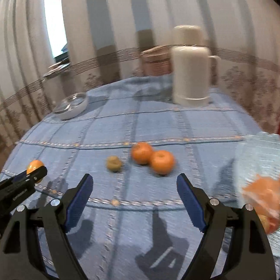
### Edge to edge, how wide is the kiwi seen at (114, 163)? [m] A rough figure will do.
around 0.03 metres

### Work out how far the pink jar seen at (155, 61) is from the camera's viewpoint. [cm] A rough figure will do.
around 32 centimetres

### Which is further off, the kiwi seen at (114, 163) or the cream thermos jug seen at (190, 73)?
the cream thermos jug

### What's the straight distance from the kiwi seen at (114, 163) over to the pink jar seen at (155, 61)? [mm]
around 300 millimetres

